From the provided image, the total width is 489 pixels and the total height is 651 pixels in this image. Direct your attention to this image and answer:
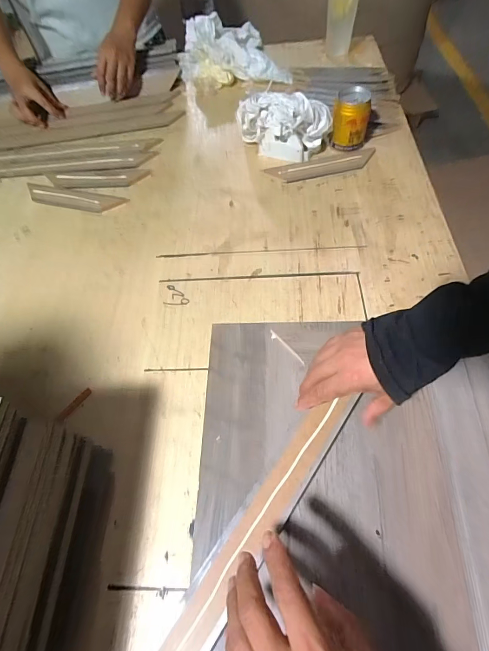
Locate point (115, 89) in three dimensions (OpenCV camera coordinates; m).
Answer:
(-0.293, -0.537, 0.754)

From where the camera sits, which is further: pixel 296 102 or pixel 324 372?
pixel 296 102

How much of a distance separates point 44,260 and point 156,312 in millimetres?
241

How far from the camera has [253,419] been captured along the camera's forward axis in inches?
15.81

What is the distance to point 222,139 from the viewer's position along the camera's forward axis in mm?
709

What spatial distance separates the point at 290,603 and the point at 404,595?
16.4 centimetres

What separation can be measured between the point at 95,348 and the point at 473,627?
1.661ft

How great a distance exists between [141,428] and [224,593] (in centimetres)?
19.8

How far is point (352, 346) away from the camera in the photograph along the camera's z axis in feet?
1.11

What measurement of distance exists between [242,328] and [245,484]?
20.0cm

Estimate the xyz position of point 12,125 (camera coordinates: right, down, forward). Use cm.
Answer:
(-52.1, -44.9, 74.3)

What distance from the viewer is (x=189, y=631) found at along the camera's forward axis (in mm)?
303

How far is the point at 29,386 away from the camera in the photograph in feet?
1.49

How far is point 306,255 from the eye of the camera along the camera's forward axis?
0.53 metres

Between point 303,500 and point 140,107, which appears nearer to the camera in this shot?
point 303,500

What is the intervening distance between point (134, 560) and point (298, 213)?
54.1 cm

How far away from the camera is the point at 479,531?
32.2cm

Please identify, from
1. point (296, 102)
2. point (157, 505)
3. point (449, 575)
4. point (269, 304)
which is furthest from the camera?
point (296, 102)

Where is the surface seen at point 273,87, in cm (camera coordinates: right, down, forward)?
(6.8, -56.4, 78.4)

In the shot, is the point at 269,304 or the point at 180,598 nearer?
the point at 180,598

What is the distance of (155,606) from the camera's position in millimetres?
325

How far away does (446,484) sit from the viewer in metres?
0.34

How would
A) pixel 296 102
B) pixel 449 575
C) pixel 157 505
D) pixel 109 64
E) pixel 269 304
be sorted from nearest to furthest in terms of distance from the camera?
pixel 449 575, pixel 157 505, pixel 269 304, pixel 296 102, pixel 109 64
